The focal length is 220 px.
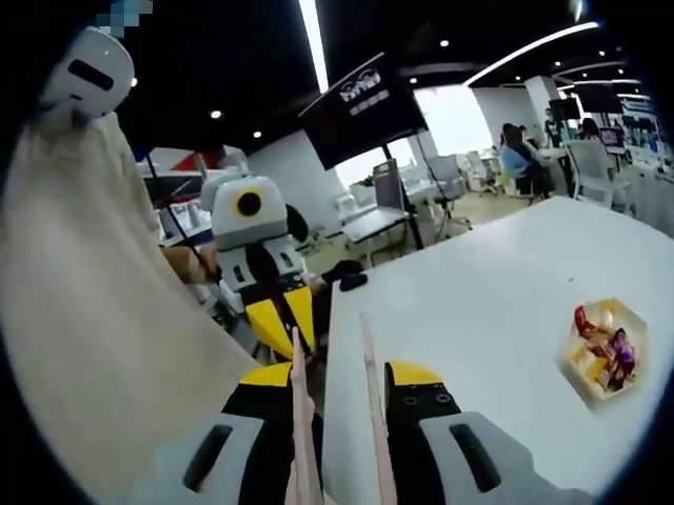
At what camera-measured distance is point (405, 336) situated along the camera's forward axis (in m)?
0.435

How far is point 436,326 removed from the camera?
1.374 ft

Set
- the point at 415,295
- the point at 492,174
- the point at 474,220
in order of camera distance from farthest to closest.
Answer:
the point at 492,174 → the point at 474,220 → the point at 415,295

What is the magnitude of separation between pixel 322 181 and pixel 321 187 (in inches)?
5.41

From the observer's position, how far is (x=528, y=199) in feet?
8.508

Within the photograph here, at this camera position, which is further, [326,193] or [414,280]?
[326,193]

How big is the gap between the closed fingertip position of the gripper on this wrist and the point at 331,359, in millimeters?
366

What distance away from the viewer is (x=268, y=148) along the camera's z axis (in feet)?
13.993

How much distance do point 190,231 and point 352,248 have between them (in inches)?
100.66

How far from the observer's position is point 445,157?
2.617 m

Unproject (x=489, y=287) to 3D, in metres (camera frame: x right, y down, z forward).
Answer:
(0.353, 0.065, 0.443)

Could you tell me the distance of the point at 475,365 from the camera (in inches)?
11.48

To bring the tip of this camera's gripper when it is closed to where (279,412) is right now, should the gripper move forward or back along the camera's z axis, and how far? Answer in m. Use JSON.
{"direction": "back", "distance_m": 0.066}

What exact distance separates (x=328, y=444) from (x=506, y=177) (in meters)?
4.189

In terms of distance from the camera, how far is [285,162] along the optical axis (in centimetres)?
437.9

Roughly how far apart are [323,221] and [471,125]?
4207 millimetres

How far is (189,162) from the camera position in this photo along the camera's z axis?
2.460 metres

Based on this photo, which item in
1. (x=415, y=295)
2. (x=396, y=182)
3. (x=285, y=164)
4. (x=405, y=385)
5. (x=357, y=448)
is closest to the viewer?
(x=405, y=385)

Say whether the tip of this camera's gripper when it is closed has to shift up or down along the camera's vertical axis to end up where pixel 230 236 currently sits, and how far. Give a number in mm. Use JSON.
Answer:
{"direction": "up", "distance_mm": 79}

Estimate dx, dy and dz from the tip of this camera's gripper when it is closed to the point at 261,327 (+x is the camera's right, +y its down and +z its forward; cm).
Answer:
(-6.8, -0.7, 2.1)

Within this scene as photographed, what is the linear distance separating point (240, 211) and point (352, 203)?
2.497 m

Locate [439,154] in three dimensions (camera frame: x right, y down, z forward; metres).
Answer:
(2.193, -2.365, 4.195)

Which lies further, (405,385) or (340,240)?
(340,240)

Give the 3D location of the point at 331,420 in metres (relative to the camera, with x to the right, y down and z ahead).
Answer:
(-0.016, 0.269, 0.305)

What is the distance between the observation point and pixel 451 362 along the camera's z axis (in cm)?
32.3

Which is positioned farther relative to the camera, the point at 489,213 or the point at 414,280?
the point at 489,213

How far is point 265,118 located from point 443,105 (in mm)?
3884
